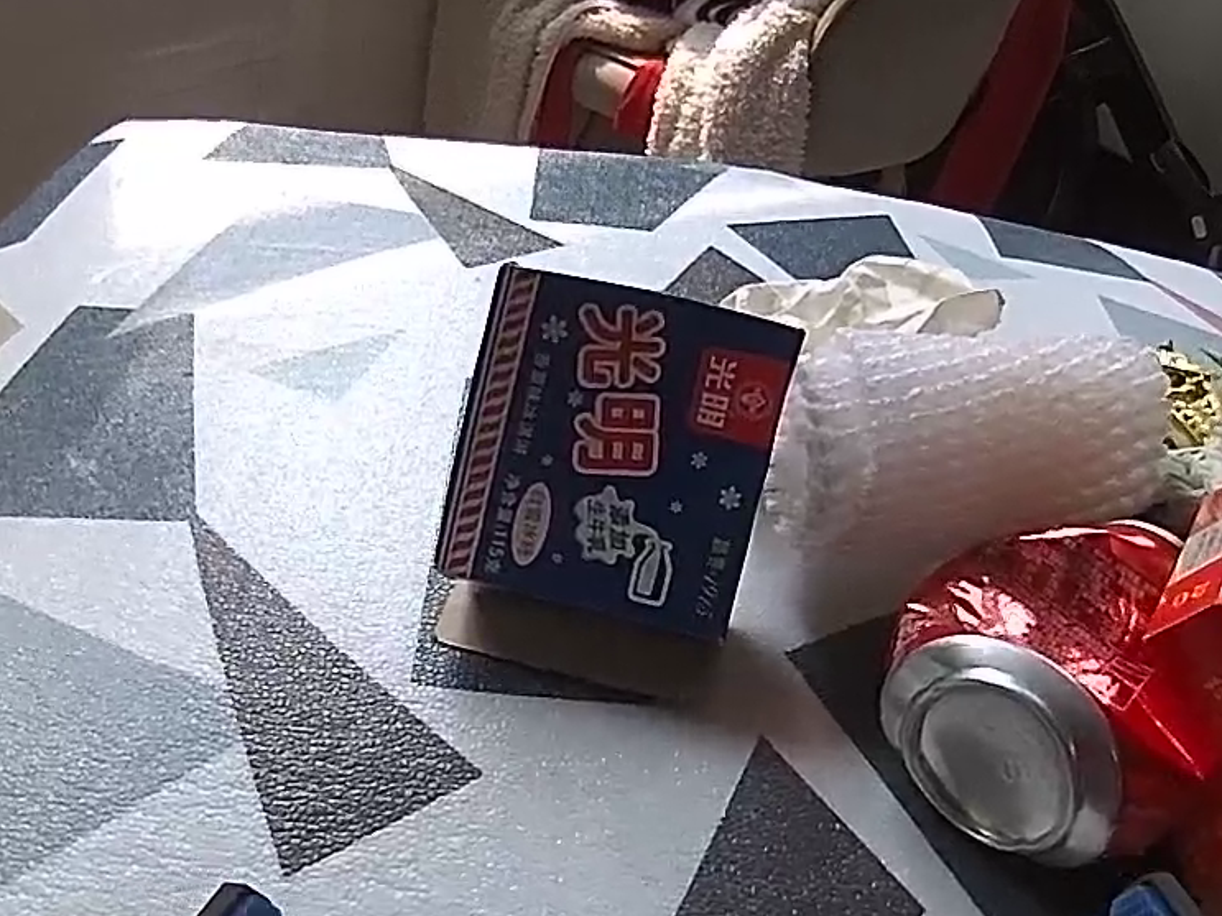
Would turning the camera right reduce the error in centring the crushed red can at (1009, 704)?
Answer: Yes
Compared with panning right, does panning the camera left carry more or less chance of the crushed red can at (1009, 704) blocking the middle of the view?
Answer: Less
